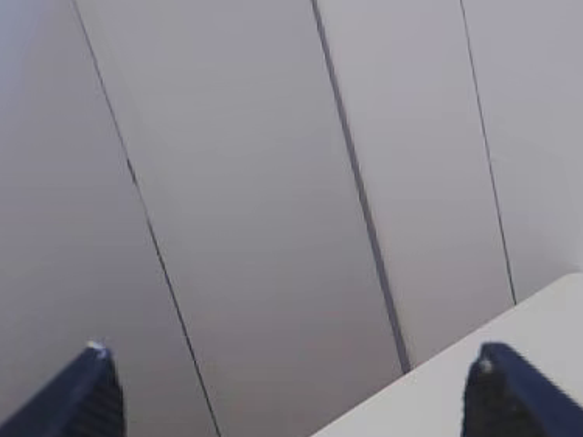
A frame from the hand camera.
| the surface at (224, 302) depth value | 57 inches |
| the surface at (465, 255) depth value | 52 inches |
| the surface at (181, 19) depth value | 50 inches |
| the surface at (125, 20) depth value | 49 inches |
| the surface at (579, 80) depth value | 39 inches |
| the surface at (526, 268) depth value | 48 inches |
